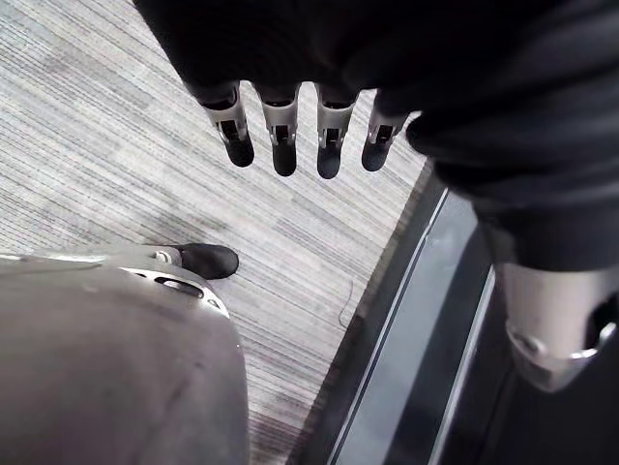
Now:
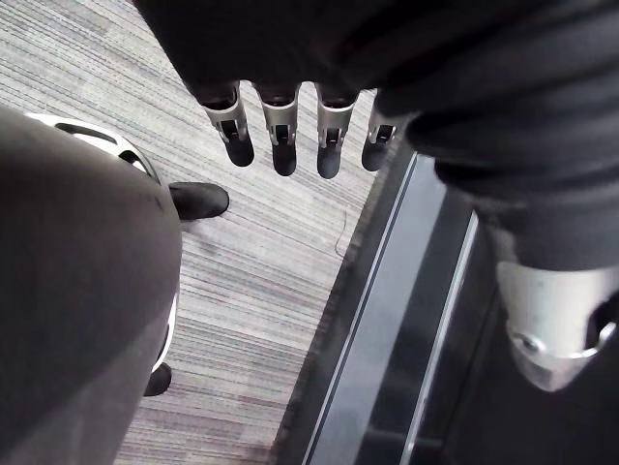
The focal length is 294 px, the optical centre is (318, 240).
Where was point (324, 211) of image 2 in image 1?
[331, 279]
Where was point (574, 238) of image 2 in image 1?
on the gripper
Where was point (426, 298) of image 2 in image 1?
[430, 385]
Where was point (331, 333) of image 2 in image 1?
[328, 411]
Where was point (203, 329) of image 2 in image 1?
hidden
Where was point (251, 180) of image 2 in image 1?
[262, 245]
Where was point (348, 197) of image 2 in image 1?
[356, 266]
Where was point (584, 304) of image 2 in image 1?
on the gripper
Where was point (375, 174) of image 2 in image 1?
[384, 245]
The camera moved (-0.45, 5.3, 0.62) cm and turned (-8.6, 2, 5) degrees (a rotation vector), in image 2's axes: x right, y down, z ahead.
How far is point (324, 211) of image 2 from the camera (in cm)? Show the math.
Same point in image 1: (331, 279)
Lens distortion: small
With the camera's turn undone = (331, 279) rotated by (8.6, -2, -5) degrees = (322, 234)
Disparity in y = 234 - 211 = 23 px
Pixels from centre = 234 - 240 = -6 px
Depth = (focal length * move down - pixels from centre * move ahead) / disparity = (294 * 5.3 - (-6) * 0.62) / 23 = (1558.2 - (-3.72)) / 23 = 1561.92 / 23 = 67.9 cm
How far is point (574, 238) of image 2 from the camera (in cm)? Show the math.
Same point in image 1: it moves with the camera, so can't triangulate
Estimated depth: about 6.5 cm
